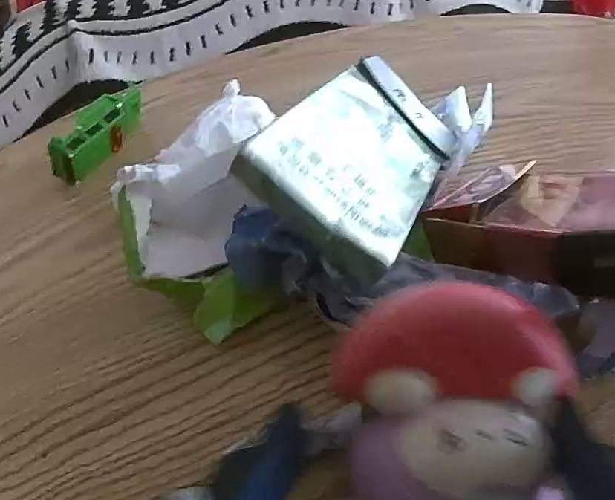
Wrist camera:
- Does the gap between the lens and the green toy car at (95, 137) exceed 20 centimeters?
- yes
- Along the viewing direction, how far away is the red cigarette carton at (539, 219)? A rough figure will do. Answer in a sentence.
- The range from the camera to the red cigarette carton at (539, 219) is 13 centimeters.
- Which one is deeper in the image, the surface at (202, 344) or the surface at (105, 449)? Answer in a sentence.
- Of the two, the surface at (105, 449) and the surface at (202, 344), the farther is the surface at (202, 344).
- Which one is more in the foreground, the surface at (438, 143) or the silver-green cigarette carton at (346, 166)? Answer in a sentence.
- Of the surface at (438, 143) and the silver-green cigarette carton at (346, 166), the shallower in depth is the silver-green cigarette carton at (346, 166).
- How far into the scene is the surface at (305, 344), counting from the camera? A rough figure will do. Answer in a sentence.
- The surface at (305, 344) is at a depth of 16 centimeters.
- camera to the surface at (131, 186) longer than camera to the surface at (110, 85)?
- no
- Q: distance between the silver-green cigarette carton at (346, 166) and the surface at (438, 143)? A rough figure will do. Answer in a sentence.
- The Euclidean distance from the silver-green cigarette carton at (346, 166) to the surface at (438, 143) measures 6 centimeters.
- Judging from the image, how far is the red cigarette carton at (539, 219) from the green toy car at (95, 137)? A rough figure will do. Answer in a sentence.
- From the red cigarette carton at (539, 219) to the green toy car at (95, 137) it is 26 centimeters.
